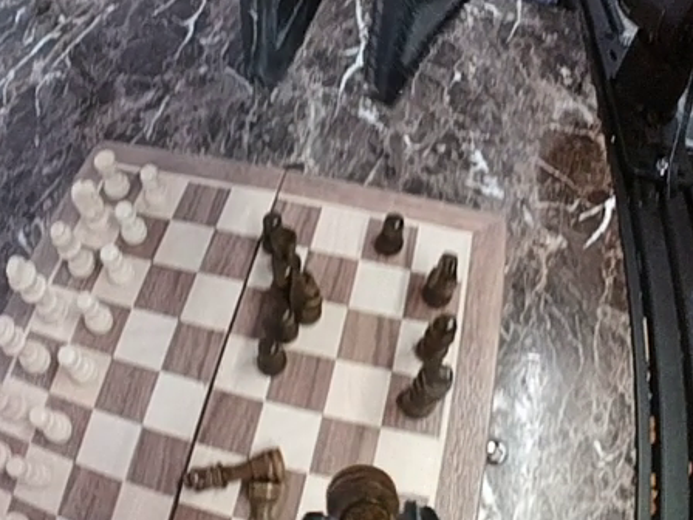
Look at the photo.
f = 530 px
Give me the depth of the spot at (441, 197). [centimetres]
36.0 centimetres
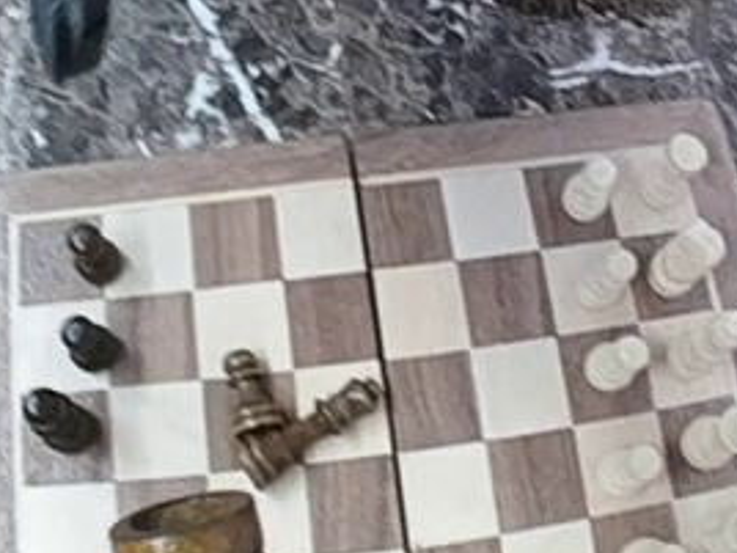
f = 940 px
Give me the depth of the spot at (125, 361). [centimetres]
29.9 centimetres
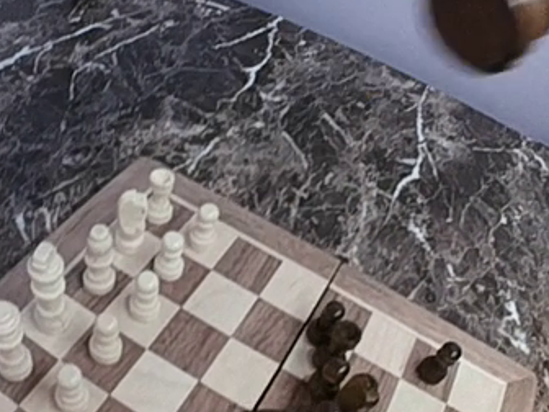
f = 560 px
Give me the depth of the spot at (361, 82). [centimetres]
53.5 centimetres
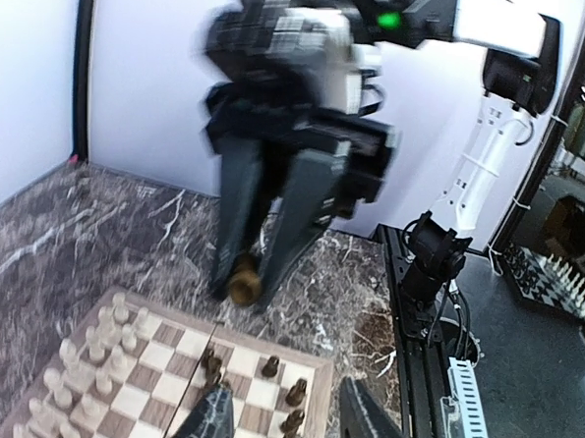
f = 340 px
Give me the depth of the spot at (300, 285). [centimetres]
50.0 centimetres
